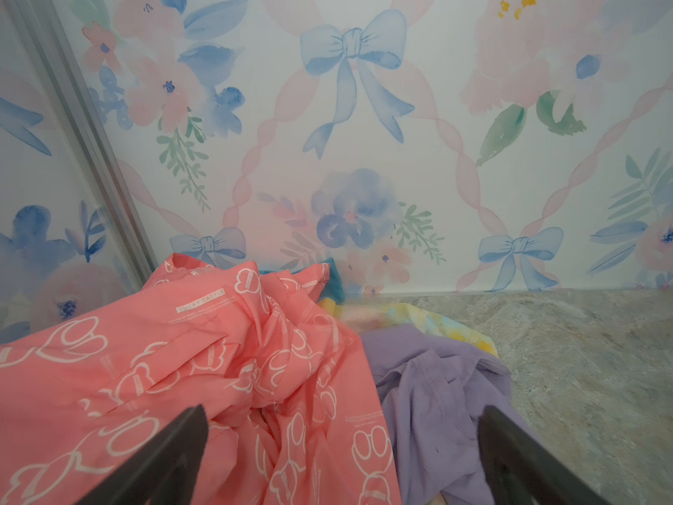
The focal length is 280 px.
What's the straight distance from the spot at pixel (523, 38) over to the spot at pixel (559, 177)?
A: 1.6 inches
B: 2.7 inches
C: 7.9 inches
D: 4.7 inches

C: 7.9 inches

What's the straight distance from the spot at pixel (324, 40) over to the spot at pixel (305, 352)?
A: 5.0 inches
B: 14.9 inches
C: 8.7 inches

B: 14.9 inches

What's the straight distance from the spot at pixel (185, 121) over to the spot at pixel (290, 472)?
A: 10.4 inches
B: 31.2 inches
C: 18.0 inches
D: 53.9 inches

C: 18.0 inches

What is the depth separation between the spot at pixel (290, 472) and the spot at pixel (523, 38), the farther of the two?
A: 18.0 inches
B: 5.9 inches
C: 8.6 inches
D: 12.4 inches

B: 5.9 inches

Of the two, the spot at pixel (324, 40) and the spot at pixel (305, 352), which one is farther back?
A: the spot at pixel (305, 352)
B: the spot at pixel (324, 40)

B: the spot at pixel (324, 40)

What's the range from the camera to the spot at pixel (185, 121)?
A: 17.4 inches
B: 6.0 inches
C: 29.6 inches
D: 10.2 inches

A: 17.4 inches

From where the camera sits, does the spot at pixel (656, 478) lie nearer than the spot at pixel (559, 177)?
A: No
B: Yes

B: Yes

